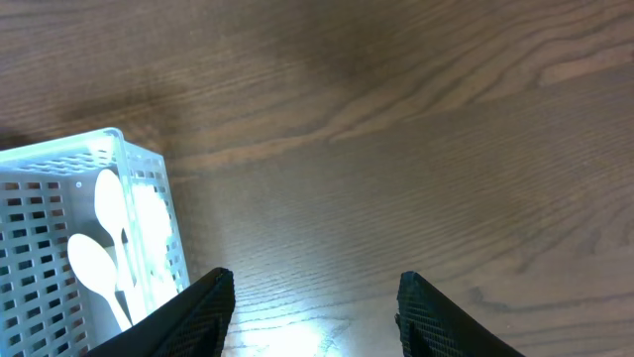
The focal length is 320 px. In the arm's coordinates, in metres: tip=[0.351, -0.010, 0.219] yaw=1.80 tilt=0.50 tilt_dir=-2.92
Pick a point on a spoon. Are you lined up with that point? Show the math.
Spoon: pixel (91, 262)
Going straight down, the gripper lands at: (314, 227)
Offset right in the image ≈ -0.213 m
Offset up in the image ≈ -0.032 m
Image right, in the arm's axes = (cos(yaw), sin(yaw)) = (cos(1.80), sin(1.80)) = (-0.227, 0.974)
Image up, in the arm's axes = (-sin(yaw), cos(yaw)) = (-0.974, -0.227)
Move = offset right * image right + offset up * image up = -0.213 * (-0.227, 0.974) + (-0.032) * (-0.974, -0.227) = (0.080, -0.200) m
New position = tip + move = (0.351, -0.010) + (0.080, -0.200) = (0.431, -0.210) m
Distance to move = sqrt(0.080^2 + (-0.200)^2) = 0.215 m
Lined up (within 0.02 m)? 0.215 >= 0.02, so no
